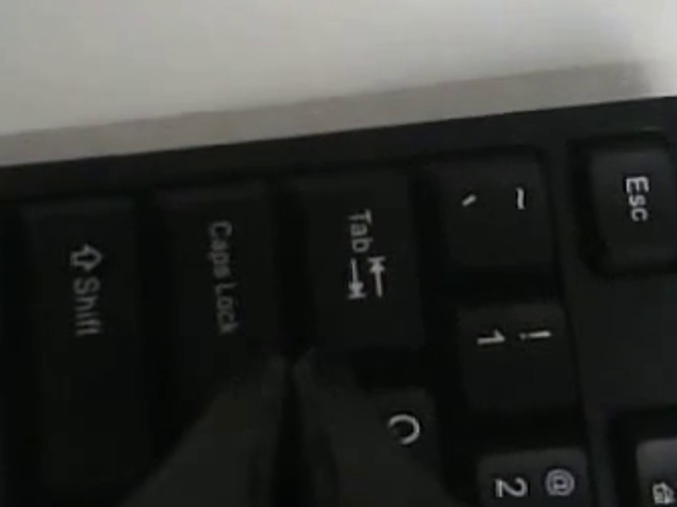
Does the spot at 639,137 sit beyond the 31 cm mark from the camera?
no
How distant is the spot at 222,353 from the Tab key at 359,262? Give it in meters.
0.022 m
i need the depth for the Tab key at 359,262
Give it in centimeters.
13.5 cm
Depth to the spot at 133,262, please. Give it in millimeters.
134 mm
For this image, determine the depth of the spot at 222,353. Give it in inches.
5.2 in
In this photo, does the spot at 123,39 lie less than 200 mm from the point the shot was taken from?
yes
